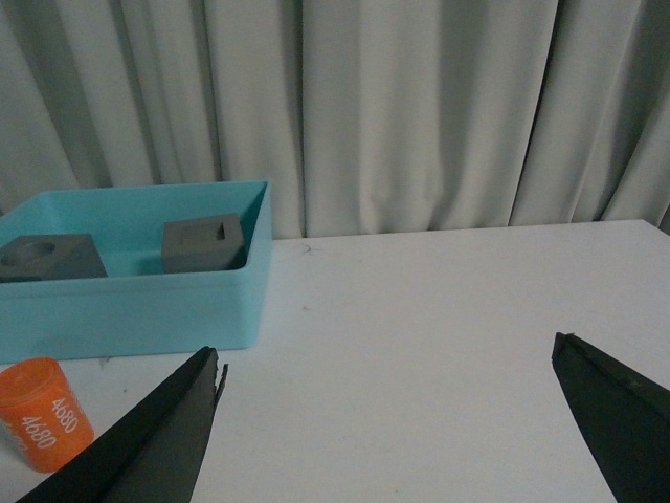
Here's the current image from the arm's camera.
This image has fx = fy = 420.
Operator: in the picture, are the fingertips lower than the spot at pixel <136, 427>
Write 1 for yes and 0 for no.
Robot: 0.
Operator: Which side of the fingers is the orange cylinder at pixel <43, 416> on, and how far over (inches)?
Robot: Around 8.7 inches to the left.
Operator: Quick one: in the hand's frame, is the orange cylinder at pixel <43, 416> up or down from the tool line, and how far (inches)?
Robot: You'd move 7.1 inches down.
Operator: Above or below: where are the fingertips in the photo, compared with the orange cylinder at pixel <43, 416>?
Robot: The fingertips appear above the orange cylinder at pixel <43, 416> in the photo.
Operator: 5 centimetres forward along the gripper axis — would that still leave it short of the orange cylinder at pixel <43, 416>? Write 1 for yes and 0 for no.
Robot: 1
